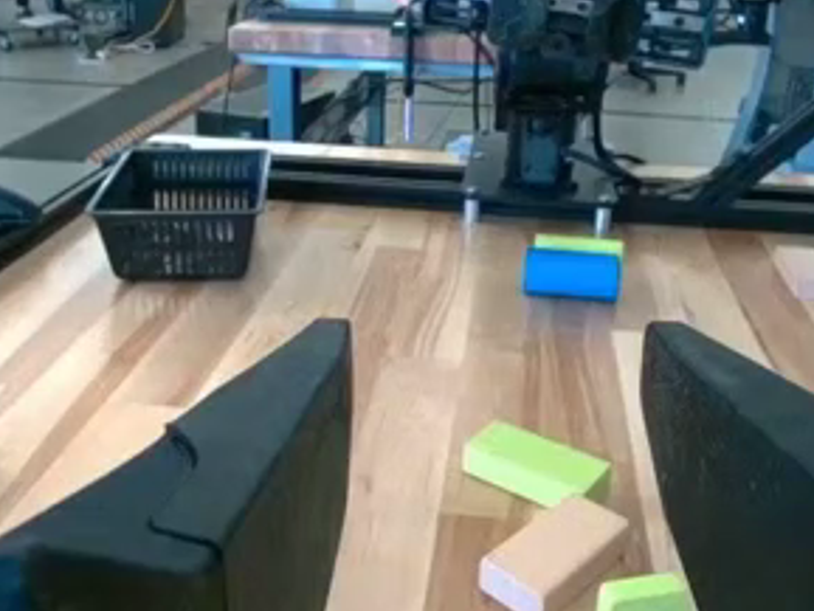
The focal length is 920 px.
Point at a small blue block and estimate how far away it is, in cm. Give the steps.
Location: (567, 274)
Endpoints: (526, 270), (618, 279)
Apparent span = √((618 - 526)² + (279 - 270)²) = 92 px
True span ≈ 6.2 cm
Distance from the camera = focal length × true span / apparent span = 920 × 6.2 / 92 = 62.0 cm
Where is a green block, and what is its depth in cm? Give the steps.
Location: (522, 463)
Endpoints: (469, 443), (603, 494)
Apparent span = √((603 - 469)² + (494 - 443)²) = 143 px
True span ≈ 6.5 cm
Distance from the camera = focal length × true span / apparent span = 920 × 6.5 / 143 = 41.8 cm
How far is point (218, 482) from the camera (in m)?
0.07
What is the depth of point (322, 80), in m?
2.30
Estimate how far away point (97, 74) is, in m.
4.47
